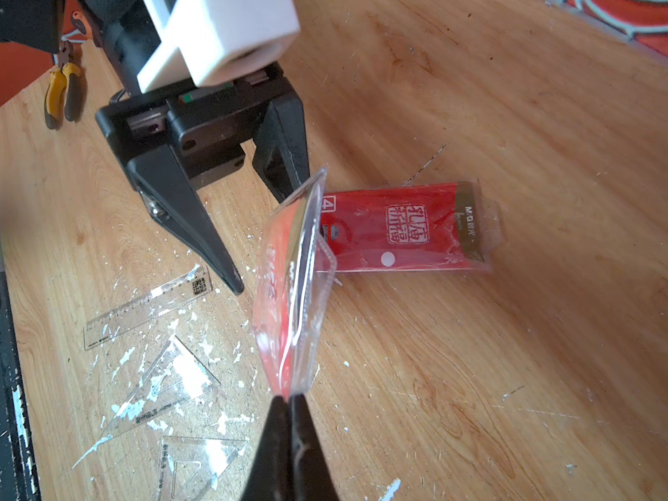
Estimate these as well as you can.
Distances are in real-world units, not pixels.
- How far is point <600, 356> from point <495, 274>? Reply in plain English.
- They're about 85 mm apart.
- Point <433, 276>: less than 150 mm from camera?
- No.
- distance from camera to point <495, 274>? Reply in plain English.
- Roughly 282 mm.
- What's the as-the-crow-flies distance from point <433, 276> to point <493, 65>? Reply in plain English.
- Around 228 mm.
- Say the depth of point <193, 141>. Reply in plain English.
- The depth is 148 mm.
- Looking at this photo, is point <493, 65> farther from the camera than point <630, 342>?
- Yes.
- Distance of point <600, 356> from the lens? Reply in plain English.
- Around 260 mm.
